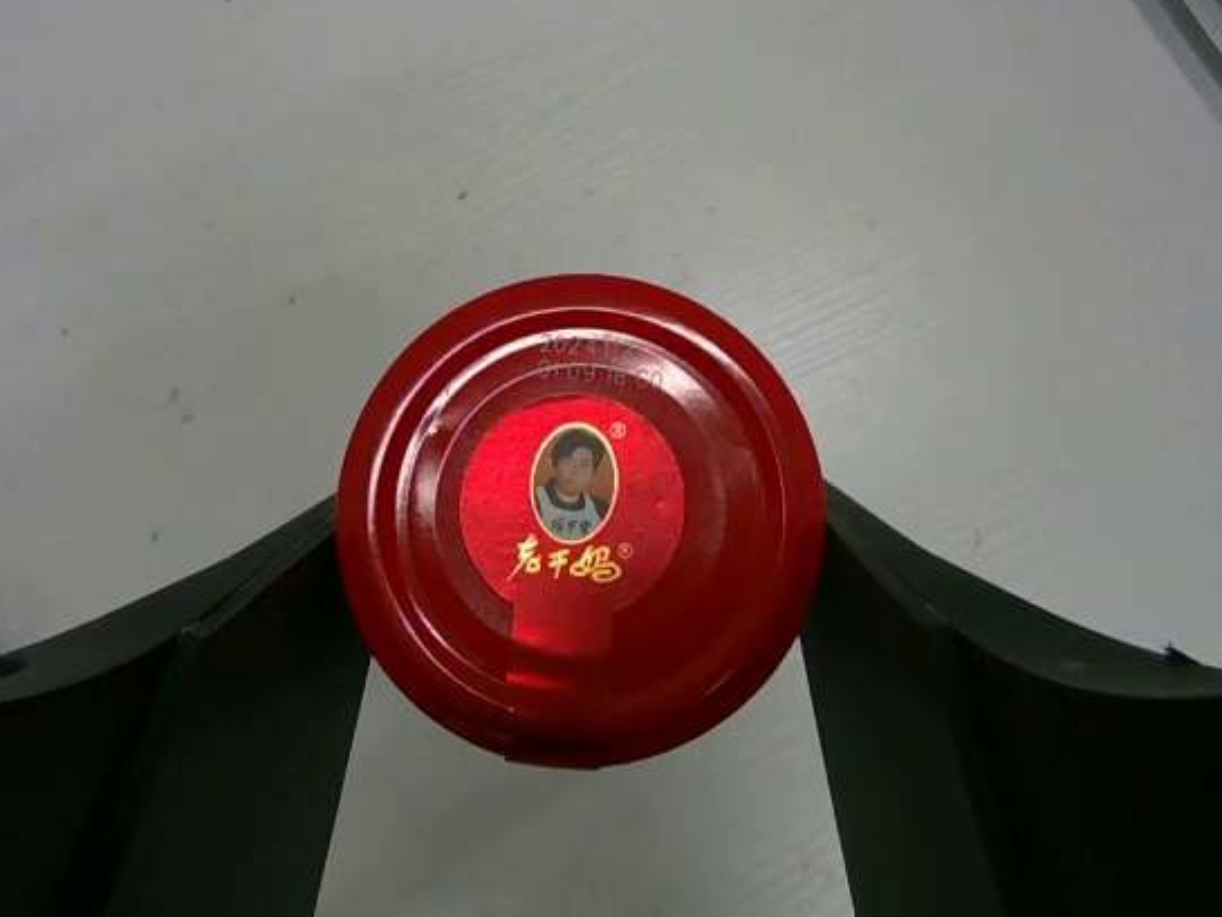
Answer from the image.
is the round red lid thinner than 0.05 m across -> no
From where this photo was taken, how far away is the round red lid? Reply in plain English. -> From where the picture was taken, the round red lid is about 0.116 m away.
